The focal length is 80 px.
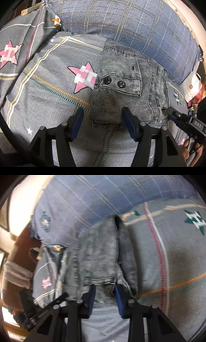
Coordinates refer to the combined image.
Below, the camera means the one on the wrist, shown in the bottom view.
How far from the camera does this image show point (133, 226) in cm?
19.9

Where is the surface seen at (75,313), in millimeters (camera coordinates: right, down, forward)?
(-25, 43, 57)

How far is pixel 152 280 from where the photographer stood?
12.1cm

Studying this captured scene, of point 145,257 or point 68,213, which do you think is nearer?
point 145,257

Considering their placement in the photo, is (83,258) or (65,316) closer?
(65,316)

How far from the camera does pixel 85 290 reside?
0.147 metres

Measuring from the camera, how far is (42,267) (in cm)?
46.9

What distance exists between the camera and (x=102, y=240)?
0.541ft

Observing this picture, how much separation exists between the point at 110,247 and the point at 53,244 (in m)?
0.581

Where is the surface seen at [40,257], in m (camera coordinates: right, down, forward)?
(-0.563, -0.068, 0.532)

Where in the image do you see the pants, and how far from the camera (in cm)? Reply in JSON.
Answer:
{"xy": [97, 262], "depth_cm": 15.8}

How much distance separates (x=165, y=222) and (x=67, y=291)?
31.8 cm

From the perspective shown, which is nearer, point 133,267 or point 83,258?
point 133,267

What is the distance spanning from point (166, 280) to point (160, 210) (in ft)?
0.691

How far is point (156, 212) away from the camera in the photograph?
0.162m

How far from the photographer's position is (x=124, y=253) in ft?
0.468

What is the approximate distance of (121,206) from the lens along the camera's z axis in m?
0.271

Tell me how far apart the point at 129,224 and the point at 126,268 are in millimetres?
160

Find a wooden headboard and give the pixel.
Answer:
(19, 254)
